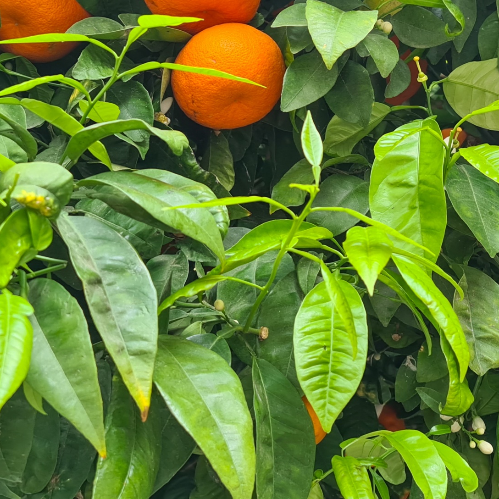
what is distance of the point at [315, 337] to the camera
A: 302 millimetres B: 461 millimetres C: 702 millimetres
B
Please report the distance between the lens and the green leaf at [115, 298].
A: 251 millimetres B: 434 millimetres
B
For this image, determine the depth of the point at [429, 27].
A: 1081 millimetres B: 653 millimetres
B
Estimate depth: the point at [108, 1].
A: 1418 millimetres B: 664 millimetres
B
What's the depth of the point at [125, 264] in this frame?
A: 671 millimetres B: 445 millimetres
B
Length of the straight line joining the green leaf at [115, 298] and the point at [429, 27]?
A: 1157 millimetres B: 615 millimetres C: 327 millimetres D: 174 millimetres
C
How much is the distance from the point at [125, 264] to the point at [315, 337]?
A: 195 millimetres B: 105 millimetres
B
